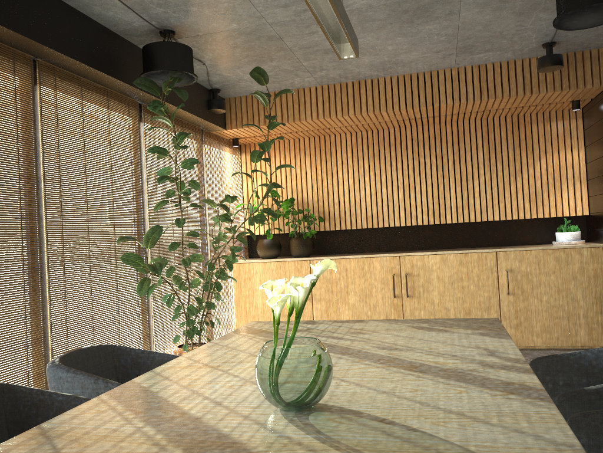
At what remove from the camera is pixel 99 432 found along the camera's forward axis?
71.1 inches

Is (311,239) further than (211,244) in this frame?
Yes

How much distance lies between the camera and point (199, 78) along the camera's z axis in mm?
6142

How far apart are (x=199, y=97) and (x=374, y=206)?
295cm

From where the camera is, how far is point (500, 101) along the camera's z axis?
21.1 feet

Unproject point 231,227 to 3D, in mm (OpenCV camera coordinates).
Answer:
(-820, 17, 6082)

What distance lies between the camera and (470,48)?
564 cm

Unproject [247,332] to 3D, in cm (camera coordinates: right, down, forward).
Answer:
(-37, 73, 360)

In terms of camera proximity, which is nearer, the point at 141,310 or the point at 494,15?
the point at 494,15

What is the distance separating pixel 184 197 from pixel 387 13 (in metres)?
2.65

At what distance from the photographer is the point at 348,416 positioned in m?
1.82

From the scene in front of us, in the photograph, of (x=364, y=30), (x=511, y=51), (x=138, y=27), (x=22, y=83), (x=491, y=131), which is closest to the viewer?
(x=22, y=83)

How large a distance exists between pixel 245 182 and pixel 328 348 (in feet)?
18.1

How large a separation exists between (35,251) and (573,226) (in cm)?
630

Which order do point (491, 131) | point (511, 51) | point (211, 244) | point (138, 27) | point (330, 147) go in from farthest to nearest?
point (330, 147)
point (491, 131)
point (211, 244)
point (511, 51)
point (138, 27)

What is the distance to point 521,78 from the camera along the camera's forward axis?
610 centimetres

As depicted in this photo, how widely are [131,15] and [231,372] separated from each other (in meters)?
3.28

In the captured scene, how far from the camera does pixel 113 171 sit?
496cm

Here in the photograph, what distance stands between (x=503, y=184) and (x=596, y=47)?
2.14 metres

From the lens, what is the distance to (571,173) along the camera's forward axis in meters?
6.99

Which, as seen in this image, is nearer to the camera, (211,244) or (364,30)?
(364,30)

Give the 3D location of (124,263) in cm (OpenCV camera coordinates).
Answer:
(-166, 34, 490)

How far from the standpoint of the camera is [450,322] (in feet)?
11.5
